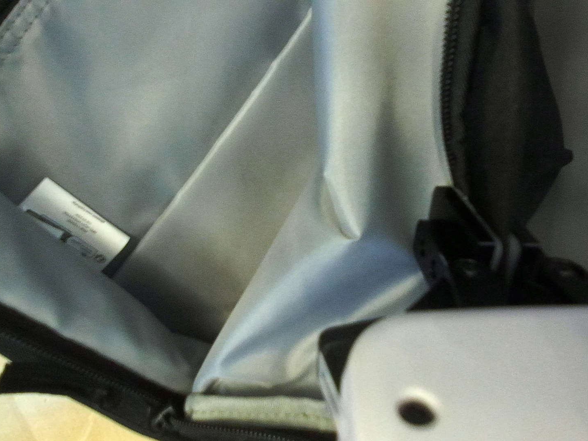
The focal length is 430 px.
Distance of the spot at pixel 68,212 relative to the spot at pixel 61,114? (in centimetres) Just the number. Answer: 4.8
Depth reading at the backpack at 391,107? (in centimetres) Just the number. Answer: 14.9
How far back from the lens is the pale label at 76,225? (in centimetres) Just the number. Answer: 21.7
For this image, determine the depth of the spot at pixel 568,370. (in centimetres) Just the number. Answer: 7.2
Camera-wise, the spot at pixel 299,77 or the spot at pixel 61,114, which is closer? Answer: spot at pixel 61,114
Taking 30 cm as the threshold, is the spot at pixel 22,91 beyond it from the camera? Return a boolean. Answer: False
